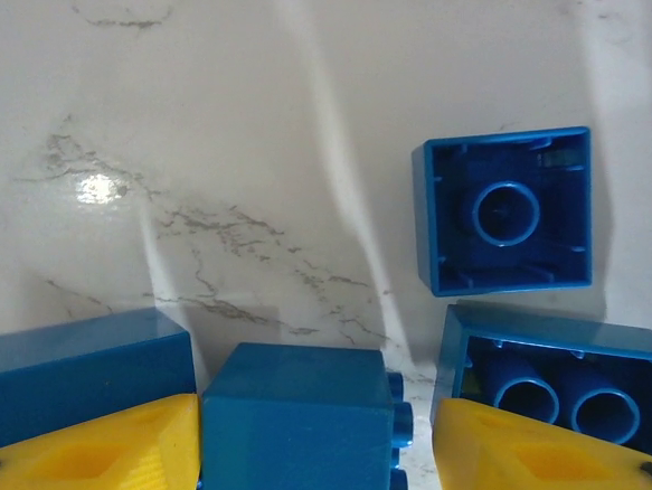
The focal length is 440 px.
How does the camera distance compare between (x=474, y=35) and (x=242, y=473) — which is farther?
(x=474, y=35)

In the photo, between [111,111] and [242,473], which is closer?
[242,473]

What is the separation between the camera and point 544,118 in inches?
4.23

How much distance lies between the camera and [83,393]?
0.085 metres

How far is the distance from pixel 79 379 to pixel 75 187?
55 mm

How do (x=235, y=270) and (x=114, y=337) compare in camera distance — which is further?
(x=235, y=270)

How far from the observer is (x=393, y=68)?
0.354ft

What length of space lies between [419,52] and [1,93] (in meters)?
0.108

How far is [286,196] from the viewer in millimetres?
113

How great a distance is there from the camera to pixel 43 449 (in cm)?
6.6

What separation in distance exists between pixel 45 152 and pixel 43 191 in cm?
1.0

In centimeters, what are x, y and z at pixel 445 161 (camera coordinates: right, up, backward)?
(2.7, 1.9, -9.9)

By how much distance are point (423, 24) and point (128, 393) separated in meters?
0.107

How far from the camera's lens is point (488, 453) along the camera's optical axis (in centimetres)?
6.7

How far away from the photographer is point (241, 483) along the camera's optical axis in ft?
0.282

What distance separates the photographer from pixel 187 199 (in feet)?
0.374

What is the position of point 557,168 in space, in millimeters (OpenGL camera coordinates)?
(48, 16, -91)

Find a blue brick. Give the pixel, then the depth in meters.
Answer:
(296, 431), 0.085 meters
